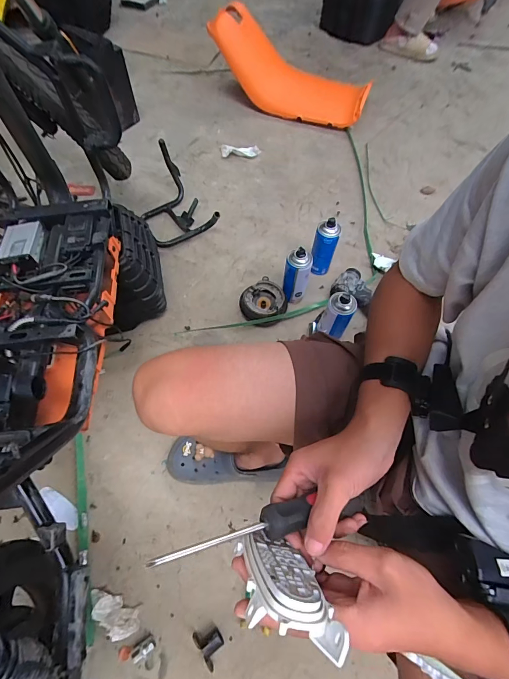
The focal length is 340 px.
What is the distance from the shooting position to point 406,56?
5.535 feet

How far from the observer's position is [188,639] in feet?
2.019

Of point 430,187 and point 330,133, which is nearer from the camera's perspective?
point 430,187

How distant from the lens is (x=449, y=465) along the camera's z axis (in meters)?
0.351

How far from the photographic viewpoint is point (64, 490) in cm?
70.9

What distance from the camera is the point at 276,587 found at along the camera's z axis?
225 mm

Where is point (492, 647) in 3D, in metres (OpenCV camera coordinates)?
(0.173, 0.223, 0.245)

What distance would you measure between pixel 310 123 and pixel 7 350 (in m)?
1.392

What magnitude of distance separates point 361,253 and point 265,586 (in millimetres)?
1012

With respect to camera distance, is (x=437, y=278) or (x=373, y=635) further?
(x=437, y=278)

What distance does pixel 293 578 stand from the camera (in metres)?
0.244

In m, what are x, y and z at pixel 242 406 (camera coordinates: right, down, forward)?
(-0.013, 0.072, 0.367)

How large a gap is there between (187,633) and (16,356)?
0.583 meters

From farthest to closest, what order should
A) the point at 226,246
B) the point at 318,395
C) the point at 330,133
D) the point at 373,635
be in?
the point at 330,133 → the point at 226,246 → the point at 318,395 → the point at 373,635

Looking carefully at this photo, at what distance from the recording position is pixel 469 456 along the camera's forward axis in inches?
12.15

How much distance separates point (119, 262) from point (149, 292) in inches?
4.63

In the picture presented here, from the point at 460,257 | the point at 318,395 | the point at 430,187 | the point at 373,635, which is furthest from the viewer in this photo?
the point at 430,187

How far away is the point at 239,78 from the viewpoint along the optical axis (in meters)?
1.480

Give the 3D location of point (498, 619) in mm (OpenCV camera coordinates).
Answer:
(186, 213, 258)

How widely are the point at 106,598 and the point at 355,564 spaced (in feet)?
1.936

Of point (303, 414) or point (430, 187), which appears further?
point (430, 187)

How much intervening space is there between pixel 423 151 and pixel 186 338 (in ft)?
4.126

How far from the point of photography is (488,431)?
285 millimetres
